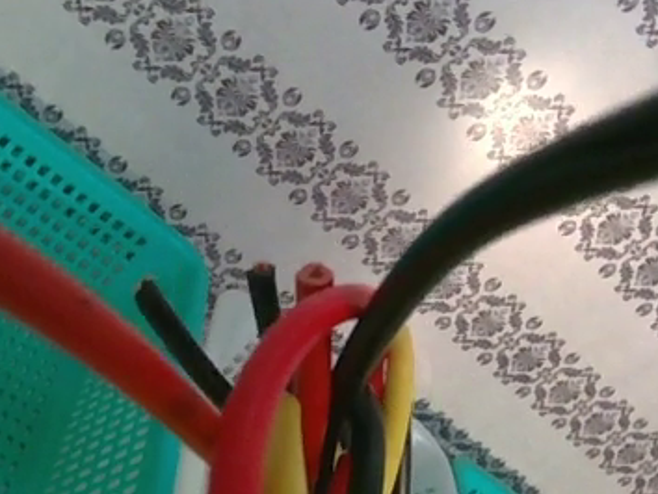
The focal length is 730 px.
(1) Estimate the distance from the camera to the spot at pixel (370, 173). Round it.
Solution: 58cm
(2) Between the spot at pixel (471, 333) and the spot at pixel (125, 441), what's closest to the camera?
Solution: the spot at pixel (125, 441)
(3) Find the distance between the spot at pixel (370, 173) and the spot at pixel (469, 43). Round it.
Solution: 12cm
(4) what depth is the spot at pixel (21, 418) at
Round it.
Solution: 46cm
(5) Which is nearer in depth, the spot at pixel (257, 377) or the spot at pixel (407, 67)?
Solution: the spot at pixel (257, 377)
(6) camera to the spot at pixel (469, 43) distance pls
Round it.
Solution: 53cm
(7) Let me check the distance from the spot at pixel (21, 418) to the spot at pixel (257, 377). Round it.
Solution: 45cm
